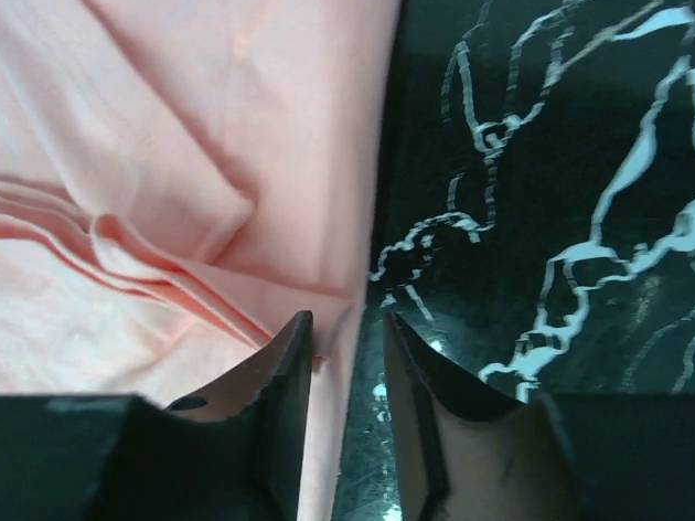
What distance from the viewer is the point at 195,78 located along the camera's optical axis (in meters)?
0.197

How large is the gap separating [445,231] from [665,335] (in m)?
0.086

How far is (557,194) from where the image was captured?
0.150 meters

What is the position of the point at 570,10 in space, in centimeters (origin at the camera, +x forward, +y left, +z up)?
(13.6, -7.1, 8.0)

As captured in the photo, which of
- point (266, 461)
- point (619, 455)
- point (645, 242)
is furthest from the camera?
point (645, 242)

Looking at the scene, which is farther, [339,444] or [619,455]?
[339,444]

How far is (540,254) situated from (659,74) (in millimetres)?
67

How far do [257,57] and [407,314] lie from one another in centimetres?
12.7

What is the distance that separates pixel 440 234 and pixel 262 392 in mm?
105

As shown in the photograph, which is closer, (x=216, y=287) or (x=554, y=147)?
(x=554, y=147)

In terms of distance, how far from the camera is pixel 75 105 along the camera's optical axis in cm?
20.4

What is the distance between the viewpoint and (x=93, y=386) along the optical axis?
8.31 inches

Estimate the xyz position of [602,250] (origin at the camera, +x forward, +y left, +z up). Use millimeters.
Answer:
(150, -90, 4)

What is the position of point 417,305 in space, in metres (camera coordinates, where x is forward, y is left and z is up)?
(0.173, -0.028, -0.018)

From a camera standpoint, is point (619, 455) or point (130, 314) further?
point (130, 314)

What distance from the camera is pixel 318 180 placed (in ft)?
0.634

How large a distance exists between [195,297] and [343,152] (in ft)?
0.291

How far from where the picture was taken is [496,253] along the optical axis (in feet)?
0.526

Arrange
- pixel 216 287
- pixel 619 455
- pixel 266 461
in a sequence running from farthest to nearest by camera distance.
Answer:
pixel 216 287 → pixel 266 461 → pixel 619 455

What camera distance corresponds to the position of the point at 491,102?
14.9 cm

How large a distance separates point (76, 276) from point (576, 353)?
0.221m

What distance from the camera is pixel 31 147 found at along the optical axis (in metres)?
0.204

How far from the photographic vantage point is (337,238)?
19.6 cm
